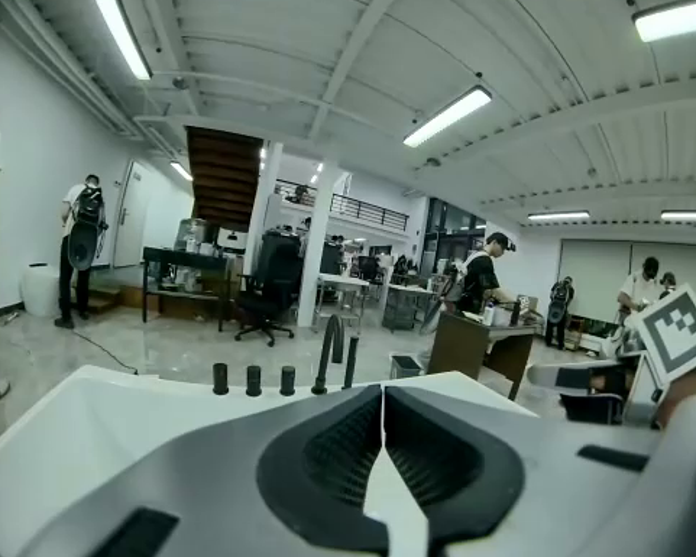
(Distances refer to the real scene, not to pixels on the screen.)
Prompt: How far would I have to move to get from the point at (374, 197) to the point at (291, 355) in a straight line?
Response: 4.72 m

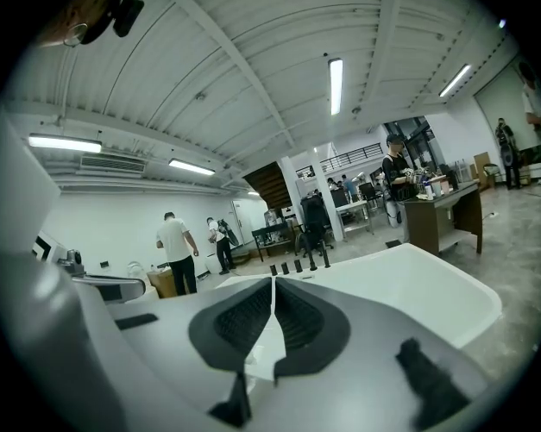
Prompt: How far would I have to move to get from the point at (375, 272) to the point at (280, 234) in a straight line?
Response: 3.33 m

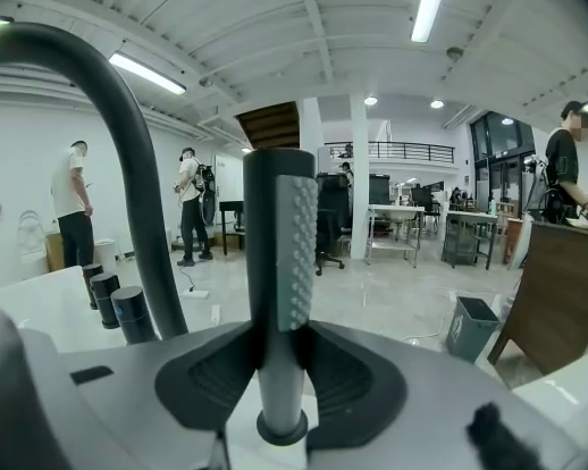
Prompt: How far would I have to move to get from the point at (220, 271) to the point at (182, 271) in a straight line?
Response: 0.54 m

